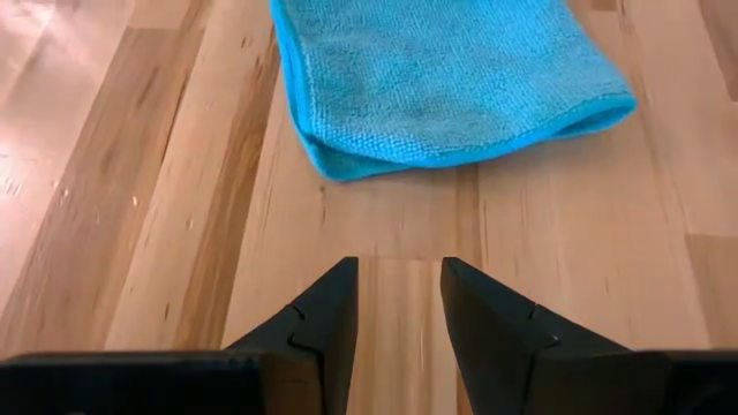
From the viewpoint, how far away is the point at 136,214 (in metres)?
0.16

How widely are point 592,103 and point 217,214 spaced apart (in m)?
0.16

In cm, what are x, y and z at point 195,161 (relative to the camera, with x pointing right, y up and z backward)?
(-7.9, 2.2, -16.6)

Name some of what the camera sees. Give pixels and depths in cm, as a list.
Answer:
- light blue microfiber towel [444, 81]: 16.9 cm

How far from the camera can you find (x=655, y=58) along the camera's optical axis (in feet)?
0.61

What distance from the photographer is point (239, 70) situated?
0.19m

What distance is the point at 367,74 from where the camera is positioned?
0.552ft

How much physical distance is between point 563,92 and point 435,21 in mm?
76

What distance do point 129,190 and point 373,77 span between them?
4.64 inches

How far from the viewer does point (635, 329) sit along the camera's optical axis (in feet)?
0.45

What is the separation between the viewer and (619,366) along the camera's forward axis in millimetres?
42

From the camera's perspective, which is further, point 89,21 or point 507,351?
point 89,21

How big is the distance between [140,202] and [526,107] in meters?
0.17

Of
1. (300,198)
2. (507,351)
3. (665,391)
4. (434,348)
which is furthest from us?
(300,198)

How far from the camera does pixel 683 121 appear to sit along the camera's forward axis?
172 millimetres

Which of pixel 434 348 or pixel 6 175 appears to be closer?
pixel 434 348

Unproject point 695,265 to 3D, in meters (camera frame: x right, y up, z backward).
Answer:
(0.129, -0.022, -0.146)

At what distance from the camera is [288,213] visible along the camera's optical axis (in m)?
0.16
